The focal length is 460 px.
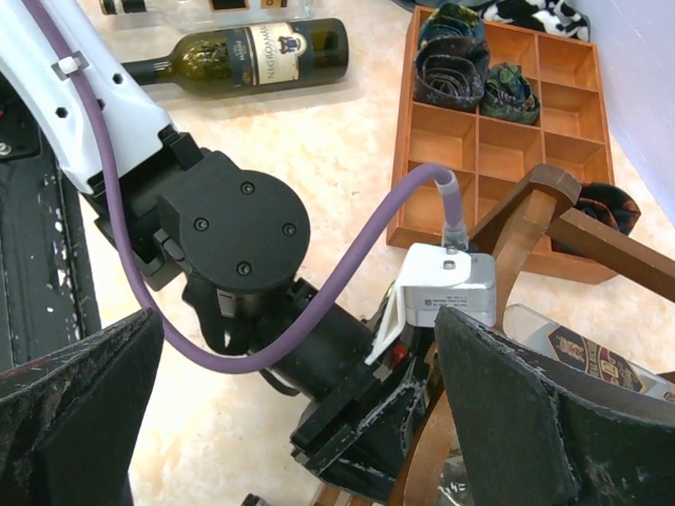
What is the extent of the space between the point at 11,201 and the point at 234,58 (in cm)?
30.0

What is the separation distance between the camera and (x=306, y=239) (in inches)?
7.98

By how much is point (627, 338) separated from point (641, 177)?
239 mm

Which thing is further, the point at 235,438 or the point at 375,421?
the point at 235,438

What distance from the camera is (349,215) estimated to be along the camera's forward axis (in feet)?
1.786

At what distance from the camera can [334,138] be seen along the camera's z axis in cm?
58.4

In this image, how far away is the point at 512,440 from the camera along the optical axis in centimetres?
9.7

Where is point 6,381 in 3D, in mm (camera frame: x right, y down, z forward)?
(-64, 25, 84)

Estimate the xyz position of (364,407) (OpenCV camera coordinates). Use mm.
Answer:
(14, 83, 246)

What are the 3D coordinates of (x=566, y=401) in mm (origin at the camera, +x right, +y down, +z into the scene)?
(39, 26, 80)

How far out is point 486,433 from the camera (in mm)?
110

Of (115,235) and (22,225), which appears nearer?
(115,235)

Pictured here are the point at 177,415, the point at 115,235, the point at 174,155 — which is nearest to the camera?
the point at 115,235

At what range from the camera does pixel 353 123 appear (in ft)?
1.961

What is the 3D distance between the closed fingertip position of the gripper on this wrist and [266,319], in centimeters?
10.8

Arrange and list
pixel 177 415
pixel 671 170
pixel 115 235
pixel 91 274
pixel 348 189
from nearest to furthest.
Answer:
pixel 115 235, pixel 177 415, pixel 91 274, pixel 348 189, pixel 671 170

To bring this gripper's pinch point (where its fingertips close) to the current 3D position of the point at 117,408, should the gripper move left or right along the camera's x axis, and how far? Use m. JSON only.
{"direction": "left", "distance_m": 0.042}

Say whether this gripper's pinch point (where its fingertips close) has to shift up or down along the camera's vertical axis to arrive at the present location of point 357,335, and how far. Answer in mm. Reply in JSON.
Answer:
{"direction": "down", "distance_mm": 27}

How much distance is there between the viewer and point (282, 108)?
59.0 cm

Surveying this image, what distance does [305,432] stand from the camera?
0.259 m

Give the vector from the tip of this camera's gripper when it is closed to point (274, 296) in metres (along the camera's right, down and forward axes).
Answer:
(-0.018, 0.000, 0.070)

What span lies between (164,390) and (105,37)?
471mm

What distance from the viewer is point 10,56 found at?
0.691ft

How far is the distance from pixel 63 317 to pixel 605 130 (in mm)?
679

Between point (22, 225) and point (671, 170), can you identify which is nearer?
point (22, 225)

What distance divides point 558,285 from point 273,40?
44.5 cm

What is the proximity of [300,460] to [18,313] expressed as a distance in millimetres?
352
